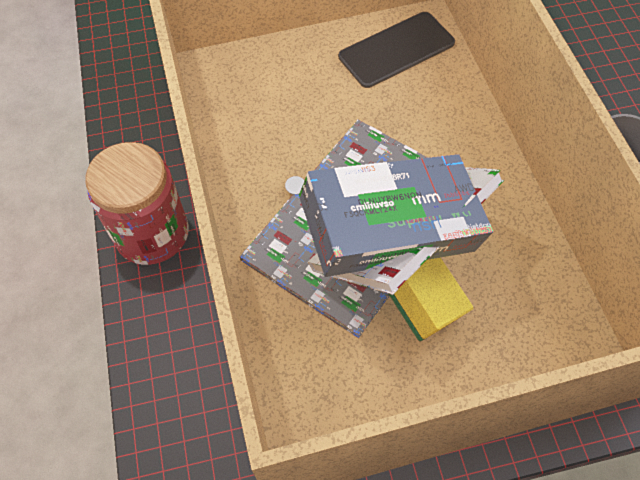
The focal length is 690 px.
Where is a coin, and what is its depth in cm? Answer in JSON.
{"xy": [294, 185], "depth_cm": 80.9}
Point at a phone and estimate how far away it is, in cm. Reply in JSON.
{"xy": [396, 49], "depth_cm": 91.7}
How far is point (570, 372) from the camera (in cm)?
53.9
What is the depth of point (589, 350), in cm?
72.1
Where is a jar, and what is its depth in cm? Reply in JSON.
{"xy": [137, 202], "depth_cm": 67.5}
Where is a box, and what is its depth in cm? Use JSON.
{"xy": [391, 212], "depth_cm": 64.3}
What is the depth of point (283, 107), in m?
0.883
